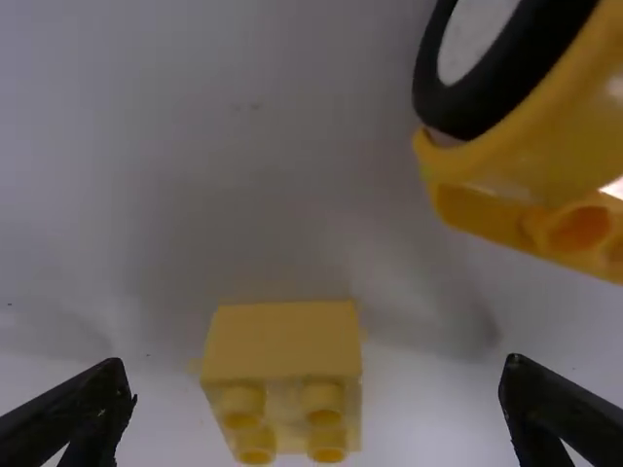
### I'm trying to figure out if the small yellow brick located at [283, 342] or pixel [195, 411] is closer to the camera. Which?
small yellow brick located at [283, 342]

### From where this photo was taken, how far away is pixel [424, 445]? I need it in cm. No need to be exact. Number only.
13

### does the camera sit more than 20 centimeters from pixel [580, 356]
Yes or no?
no

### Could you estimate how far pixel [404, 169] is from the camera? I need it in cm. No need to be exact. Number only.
7

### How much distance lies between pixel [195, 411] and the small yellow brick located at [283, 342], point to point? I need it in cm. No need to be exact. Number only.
6

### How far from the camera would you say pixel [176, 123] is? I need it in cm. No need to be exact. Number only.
6

